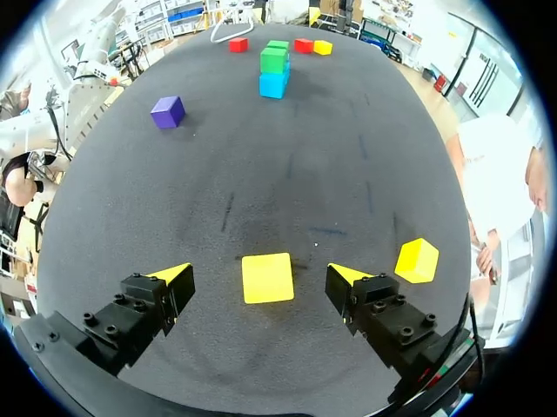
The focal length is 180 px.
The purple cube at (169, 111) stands 3 cm high.
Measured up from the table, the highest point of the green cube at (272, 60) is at 6 cm.
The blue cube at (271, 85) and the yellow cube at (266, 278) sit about 22 cm from each other.
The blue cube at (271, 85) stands 3 cm high.
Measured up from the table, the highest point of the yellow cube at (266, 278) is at 3 cm.
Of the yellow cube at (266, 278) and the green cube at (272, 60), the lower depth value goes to the yellow cube.
